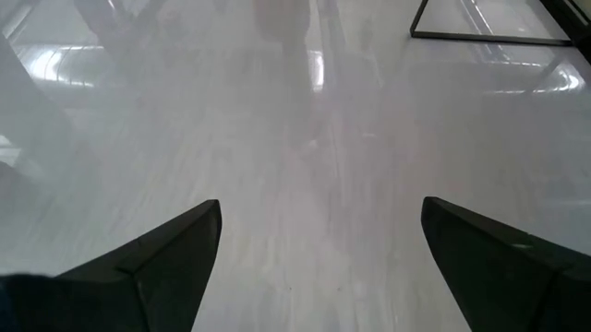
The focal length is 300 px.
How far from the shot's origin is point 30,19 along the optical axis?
33.0 cm

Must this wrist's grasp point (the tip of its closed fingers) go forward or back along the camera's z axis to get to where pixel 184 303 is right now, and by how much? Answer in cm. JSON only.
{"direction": "back", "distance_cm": 3.2}

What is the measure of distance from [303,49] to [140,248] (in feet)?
0.994

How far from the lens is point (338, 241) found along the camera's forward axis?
0.704 feet

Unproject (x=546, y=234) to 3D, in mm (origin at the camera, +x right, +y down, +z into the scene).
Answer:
(193, 53, 226)

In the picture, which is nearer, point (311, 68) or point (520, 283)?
point (520, 283)

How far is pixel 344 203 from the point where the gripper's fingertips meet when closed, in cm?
12.5

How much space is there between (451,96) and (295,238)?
0.218 metres

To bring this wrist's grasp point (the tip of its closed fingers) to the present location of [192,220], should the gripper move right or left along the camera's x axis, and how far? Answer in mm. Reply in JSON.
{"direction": "left", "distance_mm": 39}

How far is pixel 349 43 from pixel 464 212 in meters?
0.289

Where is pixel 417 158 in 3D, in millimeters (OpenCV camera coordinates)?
(107, -7, 257)

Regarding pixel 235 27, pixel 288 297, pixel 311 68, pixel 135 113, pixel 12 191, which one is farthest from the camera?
pixel 235 27

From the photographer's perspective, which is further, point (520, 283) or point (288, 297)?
point (288, 297)

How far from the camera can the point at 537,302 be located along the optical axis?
0.062m

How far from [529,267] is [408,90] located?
0.867 feet

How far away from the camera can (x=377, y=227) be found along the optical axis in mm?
222

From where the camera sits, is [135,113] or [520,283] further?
[135,113]

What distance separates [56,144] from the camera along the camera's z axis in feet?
0.802

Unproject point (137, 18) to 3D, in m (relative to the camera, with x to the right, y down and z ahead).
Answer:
(-0.184, -0.171, 0.343)

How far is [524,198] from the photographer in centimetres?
24.2

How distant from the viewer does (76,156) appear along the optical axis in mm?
239

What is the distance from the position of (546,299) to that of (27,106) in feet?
1.196

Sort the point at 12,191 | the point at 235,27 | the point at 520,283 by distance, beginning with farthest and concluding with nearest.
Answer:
the point at 235,27 > the point at 12,191 > the point at 520,283

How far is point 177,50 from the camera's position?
316 millimetres

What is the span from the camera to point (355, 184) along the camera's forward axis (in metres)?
0.239

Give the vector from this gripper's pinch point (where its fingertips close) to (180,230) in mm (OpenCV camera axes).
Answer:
(-40, -2, -33)

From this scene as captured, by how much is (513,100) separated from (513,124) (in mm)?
36
